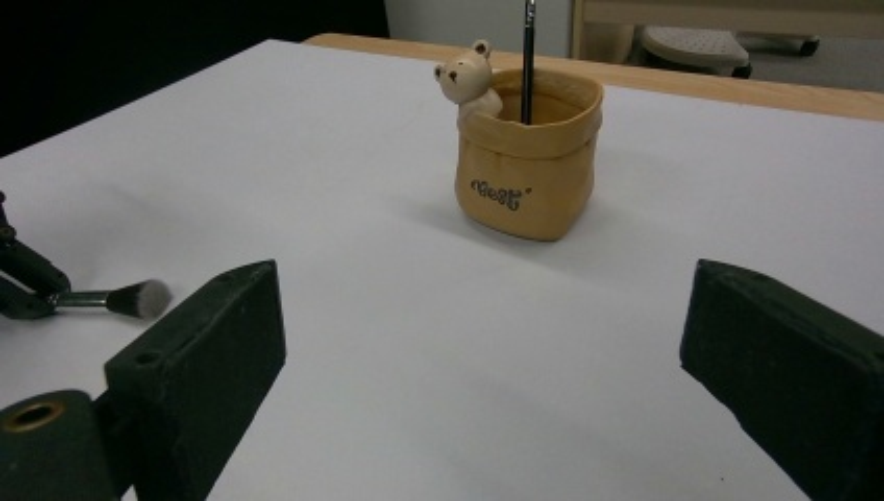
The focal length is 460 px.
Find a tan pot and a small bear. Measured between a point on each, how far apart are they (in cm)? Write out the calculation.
Tan pot: at (524, 184), depth ≈ 24.2 cm
Small bear: at (465, 74), depth ≈ 22.6 cm
Offset in the image plane ≈ 6.2 cm
Depth offset = 24.2 - 22.6 = 1.6 cm
Distance = sqrt(offset in the image plane^2 + depth offset^2) = sqrt(6.2^2 + 1.6^2) = 6.4 cm
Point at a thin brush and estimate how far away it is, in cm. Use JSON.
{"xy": [138, 301], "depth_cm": 25.5}
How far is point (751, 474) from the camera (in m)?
0.16
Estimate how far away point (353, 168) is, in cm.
36.1
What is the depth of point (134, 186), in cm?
38.7
